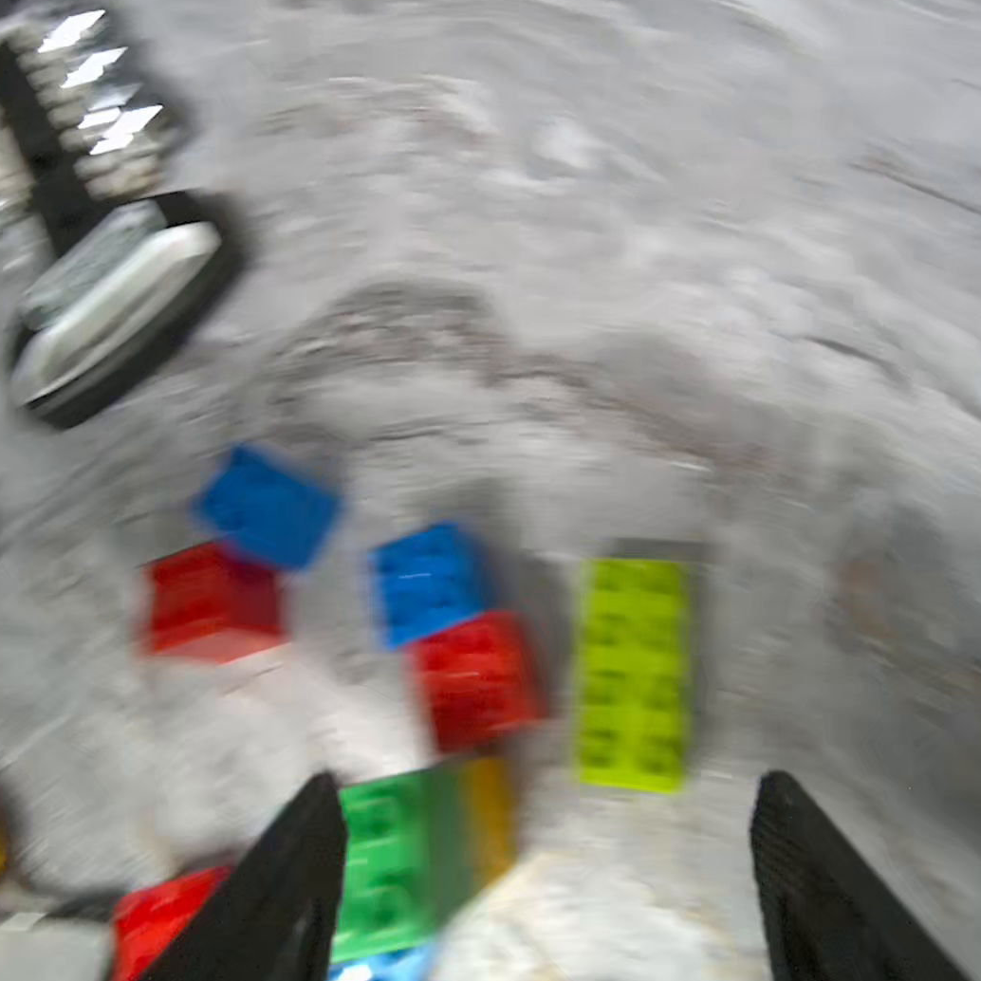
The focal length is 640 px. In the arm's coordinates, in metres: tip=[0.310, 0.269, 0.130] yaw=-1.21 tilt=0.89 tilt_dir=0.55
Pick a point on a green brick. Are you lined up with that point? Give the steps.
Green brick: at (633, 623)
Spot straight below the gripper: (633, 784)
Offset right in the picture ≈ 0.001 m
Offset up in the picture ≈ 0.043 m
Picture right, in the arm's axes = (cos(yaw), sin(yaw)) = (cos(-1.21), sin(-1.21)) = (0.353, -0.936)
Picture up, in the arm's axes = (-sin(yaw), cos(yaw)) = (0.936, 0.353)
Move = offset right × picture right + offset up × picture up = 0.001 × (0.353, -0.936) + 0.043 × (0.936, 0.353) = (0.041, 0.014) m
New position = tip + move = (0.310, 0.269) + (0.041, 0.014) = (0.351, 0.283) m
Length of the move = √(0.041² + 0.014²) = 0.043 m
Lined up (within 0.02 m)? 0.043 ≥ 0.02, so no
